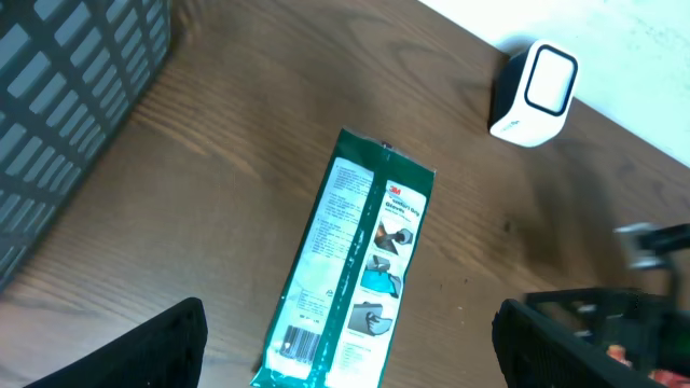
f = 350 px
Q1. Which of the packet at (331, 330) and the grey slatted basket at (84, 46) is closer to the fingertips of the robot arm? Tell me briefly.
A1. The grey slatted basket, it's closer.

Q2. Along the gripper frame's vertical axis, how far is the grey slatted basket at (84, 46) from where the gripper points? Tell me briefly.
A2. Shift 2.4 inches up.

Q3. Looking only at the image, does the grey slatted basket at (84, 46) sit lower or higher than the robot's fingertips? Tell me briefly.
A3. The grey slatted basket at (84, 46) is higher in the image.

